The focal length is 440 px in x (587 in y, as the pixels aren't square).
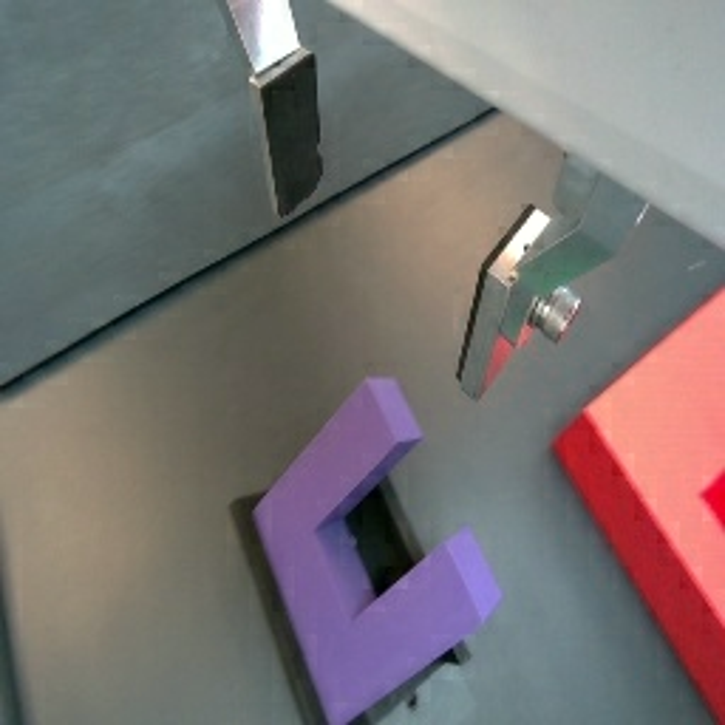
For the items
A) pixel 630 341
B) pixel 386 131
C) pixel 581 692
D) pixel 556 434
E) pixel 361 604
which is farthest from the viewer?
pixel 386 131

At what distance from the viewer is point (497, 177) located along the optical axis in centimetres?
39.1

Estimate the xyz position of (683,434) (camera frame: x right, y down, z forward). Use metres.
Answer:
(0.195, 0.032, 0.259)

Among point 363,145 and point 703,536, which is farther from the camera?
point 363,145

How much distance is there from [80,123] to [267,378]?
0.602 feet

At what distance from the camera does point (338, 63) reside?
1.160ft

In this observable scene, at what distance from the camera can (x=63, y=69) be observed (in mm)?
293

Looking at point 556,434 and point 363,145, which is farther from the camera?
point 363,145

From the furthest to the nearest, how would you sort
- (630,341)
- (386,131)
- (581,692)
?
(386,131)
(630,341)
(581,692)

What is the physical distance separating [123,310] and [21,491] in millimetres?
113

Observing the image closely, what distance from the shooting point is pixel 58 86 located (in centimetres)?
29.3

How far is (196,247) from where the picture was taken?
1.119 ft

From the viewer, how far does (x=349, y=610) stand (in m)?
0.227

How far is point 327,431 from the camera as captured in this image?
0.235 metres

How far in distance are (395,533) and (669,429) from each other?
17.0cm

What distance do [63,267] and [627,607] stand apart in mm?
417

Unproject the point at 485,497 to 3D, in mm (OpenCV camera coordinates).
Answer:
(89, 69, 299)

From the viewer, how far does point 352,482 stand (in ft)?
0.739

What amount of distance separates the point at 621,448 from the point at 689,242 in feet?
0.682

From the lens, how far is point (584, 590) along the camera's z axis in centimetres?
28.0

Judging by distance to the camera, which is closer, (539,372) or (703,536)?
(703,536)

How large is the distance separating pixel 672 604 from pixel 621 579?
0.031 meters

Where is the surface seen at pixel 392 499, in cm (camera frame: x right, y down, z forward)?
(2.1, 5.8, 24.8)
